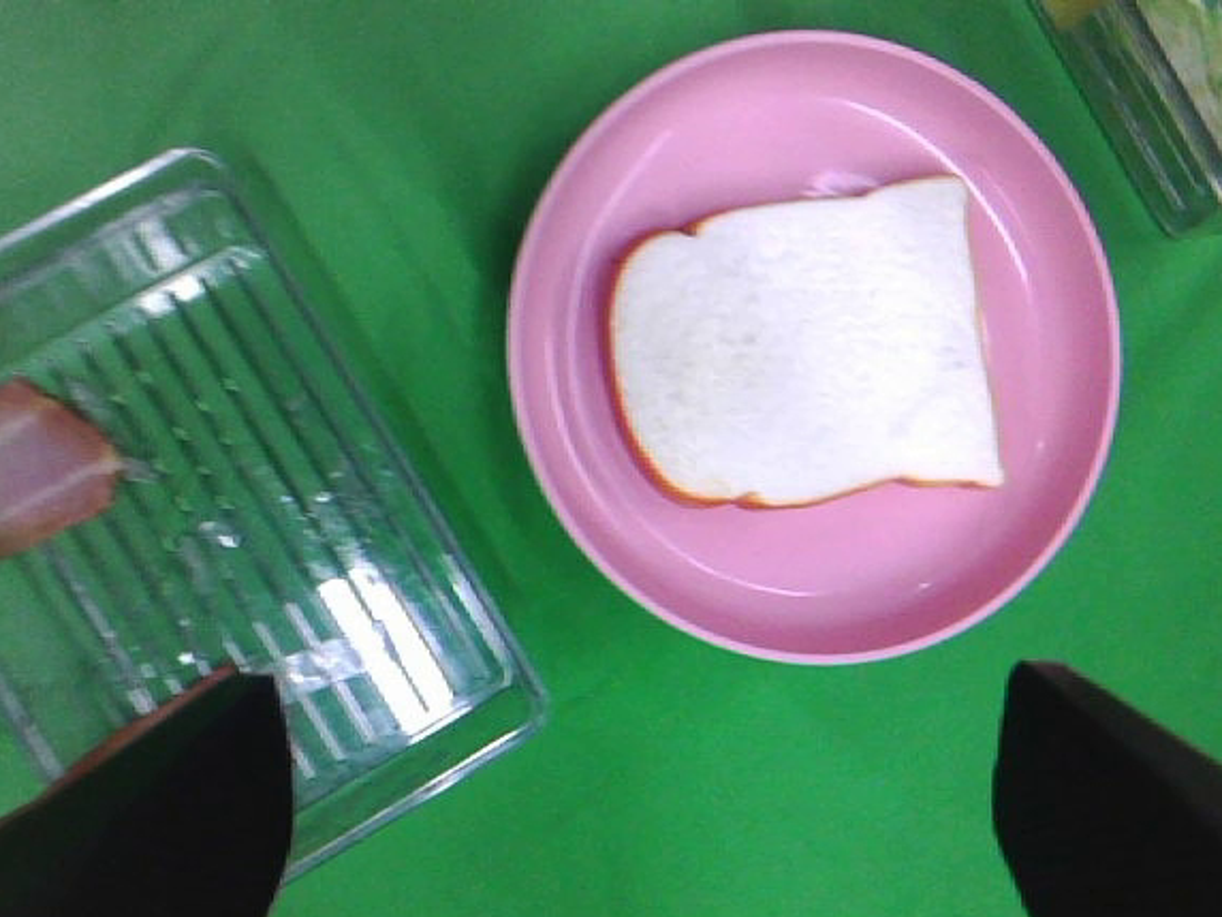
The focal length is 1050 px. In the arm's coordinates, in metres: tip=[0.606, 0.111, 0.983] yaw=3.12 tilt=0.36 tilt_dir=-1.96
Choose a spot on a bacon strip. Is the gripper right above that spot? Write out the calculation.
Bacon strip: at (39, 469)
Going straight down, the gripper lands at: (529, 537)
Error right in the image: about -0.156 m
Error up in the image: about 0.022 m
Image right, in the arm's axes = (cos(yaw), sin(yaw)) = (cos(3.12), sin(3.12)) = (-1.000, 0.022)
Image up, in the arm's axes = (-sin(yaw), cos(yaw)) = (-0.022, -1.000)
Move = error right * image right + error up * image up = -0.156 * (-1.000, 0.022) + 0.022 * (-0.022, -1.000) = (0.156, -0.025) m
Target = tip + move = (0.606, 0.111) + (0.156, -0.025) = (0.762, 0.086) m
Length of the move = sqrt(0.156^2 + (-0.025)^2) = 0.158 m
Lined up (within 0.02 m)? 0.158 >= 0.02, so no
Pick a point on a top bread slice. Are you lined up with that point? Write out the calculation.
Top bread slice: at (795, 343)
Going straight down, the gripper lands at: (529, 537)
Error right in the image: about 0.087 m
Error up in the image: about 0.067 m
Image right, in the arm's axes = (cos(yaw), sin(yaw)) = (cos(3.12), sin(3.12)) = (-1.000, 0.022)
Image up, in the arm's axes = (-sin(yaw), cos(yaw)) = (-0.022, -1.000)
Move = error right * image right + error up * image up = 0.087 * (-1.000, 0.022) + 0.067 * (-0.022, -1.000) = (-0.088, -0.065) m
Target = tip + move = (0.606, 0.111) + (-0.088, -0.065) = (0.518, 0.046) m
Length of the move = sqrt((-0.088)^2 + (-0.065)^2) = 0.109 m
Lined up (within 0.02 m)? 0.109 >= 0.02, so no
